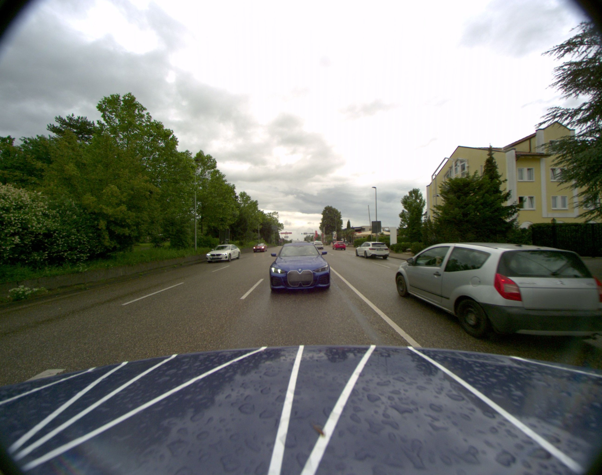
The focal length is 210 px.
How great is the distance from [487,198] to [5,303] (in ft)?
72.1

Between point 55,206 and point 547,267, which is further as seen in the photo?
point 55,206

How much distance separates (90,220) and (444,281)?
12.8m

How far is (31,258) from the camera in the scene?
288 inches

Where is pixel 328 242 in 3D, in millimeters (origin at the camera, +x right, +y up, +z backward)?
(9339, -924, -74737)

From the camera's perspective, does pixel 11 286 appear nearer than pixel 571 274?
No

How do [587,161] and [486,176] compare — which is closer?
[587,161]

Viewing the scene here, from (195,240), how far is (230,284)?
1195 centimetres

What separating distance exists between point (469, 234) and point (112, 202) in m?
21.2

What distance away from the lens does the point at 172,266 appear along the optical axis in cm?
1448

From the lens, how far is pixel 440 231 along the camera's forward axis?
51.1 ft

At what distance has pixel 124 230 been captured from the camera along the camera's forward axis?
1014 centimetres

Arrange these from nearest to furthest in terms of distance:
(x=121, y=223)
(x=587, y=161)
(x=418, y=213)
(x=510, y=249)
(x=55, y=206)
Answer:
(x=587, y=161) < (x=55, y=206) < (x=121, y=223) < (x=510, y=249) < (x=418, y=213)

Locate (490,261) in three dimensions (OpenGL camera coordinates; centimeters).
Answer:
(275, -31, -309)

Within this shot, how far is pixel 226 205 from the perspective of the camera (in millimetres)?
25908

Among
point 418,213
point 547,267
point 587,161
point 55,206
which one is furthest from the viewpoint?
point 418,213

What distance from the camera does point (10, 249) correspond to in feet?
21.6

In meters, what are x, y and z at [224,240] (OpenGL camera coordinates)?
(-9.85, -0.06, -27.00)

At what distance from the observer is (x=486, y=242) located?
13859mm

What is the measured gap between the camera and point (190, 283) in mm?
9052

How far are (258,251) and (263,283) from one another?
24.8 metres

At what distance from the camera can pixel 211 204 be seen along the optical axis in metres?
27.1

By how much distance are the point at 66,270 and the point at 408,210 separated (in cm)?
4565
